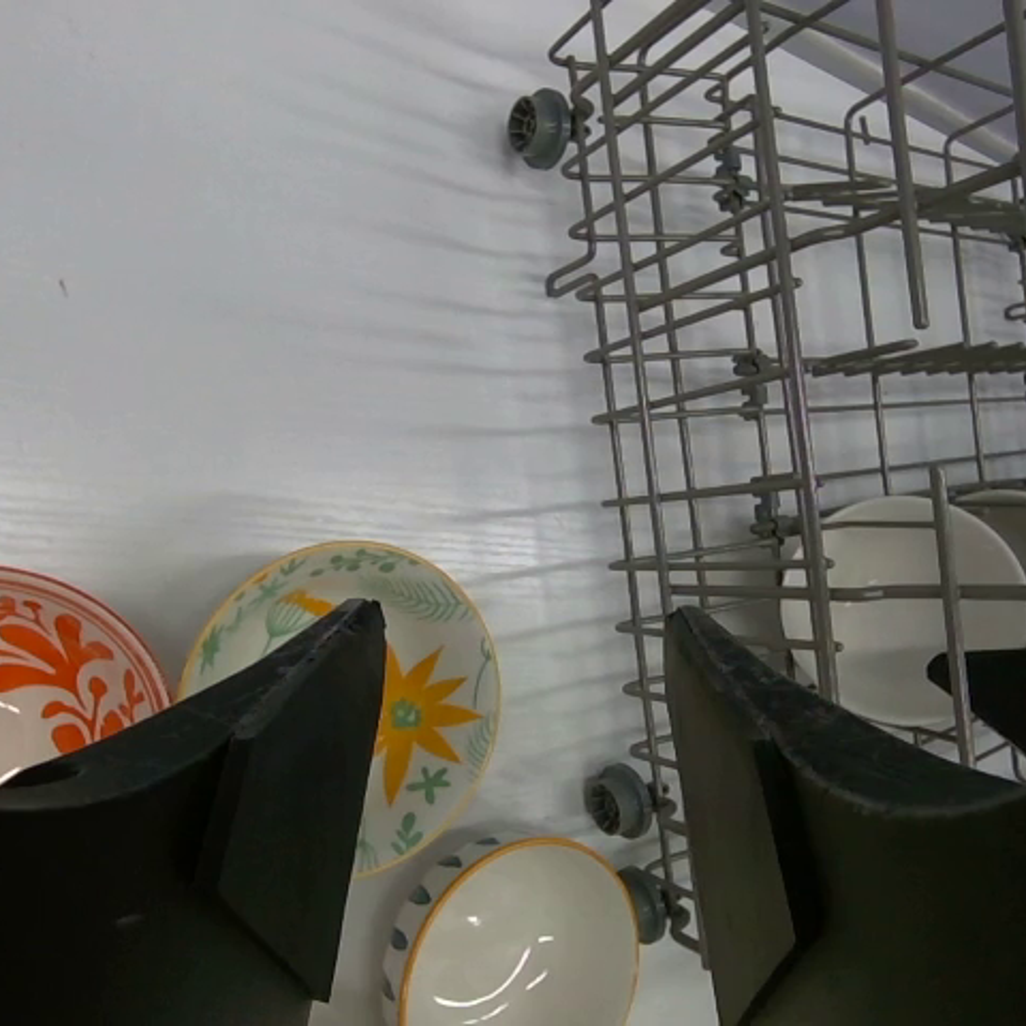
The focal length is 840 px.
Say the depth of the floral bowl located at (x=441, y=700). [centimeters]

34.0 centimeters

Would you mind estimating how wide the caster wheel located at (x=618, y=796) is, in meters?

0.031 meters

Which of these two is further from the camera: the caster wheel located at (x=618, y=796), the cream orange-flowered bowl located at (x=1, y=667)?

the caster wheel

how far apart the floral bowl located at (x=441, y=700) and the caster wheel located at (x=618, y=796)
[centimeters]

11.4 centimeters

